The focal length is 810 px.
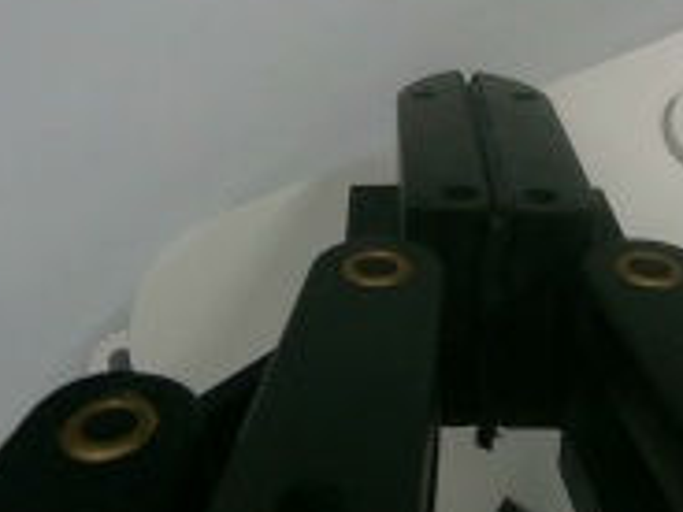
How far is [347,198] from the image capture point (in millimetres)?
107

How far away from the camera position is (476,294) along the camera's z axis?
3.30 inches

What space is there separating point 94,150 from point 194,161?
0.019 m

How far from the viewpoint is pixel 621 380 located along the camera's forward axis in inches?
2.65

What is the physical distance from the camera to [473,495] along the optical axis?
0.099 meters

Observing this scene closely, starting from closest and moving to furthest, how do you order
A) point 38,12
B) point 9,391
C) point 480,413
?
point 480,413 < point 9,391 < point 38,12

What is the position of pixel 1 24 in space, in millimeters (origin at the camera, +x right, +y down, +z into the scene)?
(-68, -47, 164)

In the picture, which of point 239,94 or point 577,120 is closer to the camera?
point 577,120

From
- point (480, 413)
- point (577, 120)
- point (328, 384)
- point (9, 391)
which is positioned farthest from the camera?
point (9, 391)

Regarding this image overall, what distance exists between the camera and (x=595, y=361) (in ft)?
0.244

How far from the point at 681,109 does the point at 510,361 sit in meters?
0.051

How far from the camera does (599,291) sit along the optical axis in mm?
72

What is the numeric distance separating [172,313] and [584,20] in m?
0.099

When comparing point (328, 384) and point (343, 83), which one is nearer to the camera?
point (328, 384)

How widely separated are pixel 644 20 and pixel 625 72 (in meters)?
0.045

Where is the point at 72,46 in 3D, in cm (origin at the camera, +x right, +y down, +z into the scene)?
(-5.3, -4.2, 16.1)

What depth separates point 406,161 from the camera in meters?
0.090

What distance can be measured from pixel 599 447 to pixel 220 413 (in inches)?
1.40

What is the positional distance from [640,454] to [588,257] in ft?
0.061

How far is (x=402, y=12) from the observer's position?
158mm

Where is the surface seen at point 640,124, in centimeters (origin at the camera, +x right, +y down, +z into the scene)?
(4.4, -1.9, 11.3)

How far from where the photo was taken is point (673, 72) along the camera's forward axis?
0.377ft
